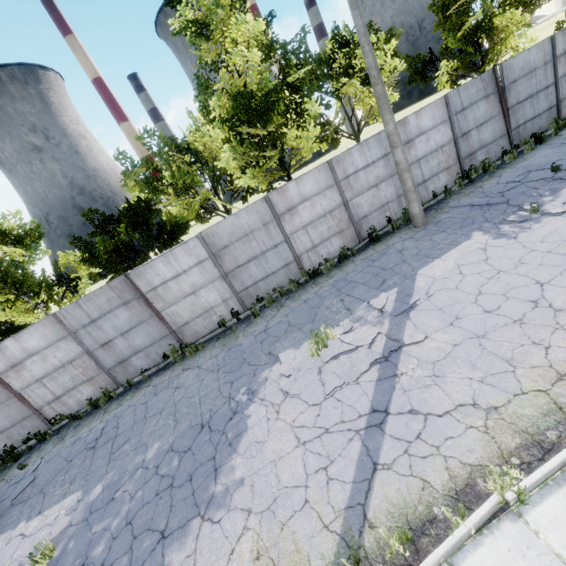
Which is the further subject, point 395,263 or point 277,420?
point 395,263

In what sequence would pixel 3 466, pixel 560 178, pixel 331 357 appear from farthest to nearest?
pixel 3 466 > pixel 560 178 > pixel 331 357

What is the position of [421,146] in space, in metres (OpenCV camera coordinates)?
(5.89, -5.82, 12.05)

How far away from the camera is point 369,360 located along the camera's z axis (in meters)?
6.34

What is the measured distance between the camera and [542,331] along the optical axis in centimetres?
511

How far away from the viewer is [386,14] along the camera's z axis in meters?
77.4

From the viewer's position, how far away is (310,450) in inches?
206

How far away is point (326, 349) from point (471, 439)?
368cm

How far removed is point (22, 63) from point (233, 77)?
78.6 metres

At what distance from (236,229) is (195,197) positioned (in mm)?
6758

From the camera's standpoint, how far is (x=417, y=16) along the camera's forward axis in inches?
2938

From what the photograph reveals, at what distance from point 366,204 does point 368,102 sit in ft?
30.0

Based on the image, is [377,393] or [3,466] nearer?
[377,393]

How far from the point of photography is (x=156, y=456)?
22.9 ft

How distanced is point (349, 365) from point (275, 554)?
3.58m

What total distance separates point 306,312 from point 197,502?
5768 millimetres

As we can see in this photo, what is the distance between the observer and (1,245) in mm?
10594

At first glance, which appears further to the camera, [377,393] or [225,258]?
[225,258]

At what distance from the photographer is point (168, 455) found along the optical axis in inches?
268

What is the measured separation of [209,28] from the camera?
36.9 feet

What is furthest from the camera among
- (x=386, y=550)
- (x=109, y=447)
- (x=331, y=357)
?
(x=109, y=447)

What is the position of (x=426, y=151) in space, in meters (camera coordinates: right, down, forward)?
(6.18, -5.65, 12.18)

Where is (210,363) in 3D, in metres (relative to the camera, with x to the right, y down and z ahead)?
(-2.46, 2.73, 9.65)
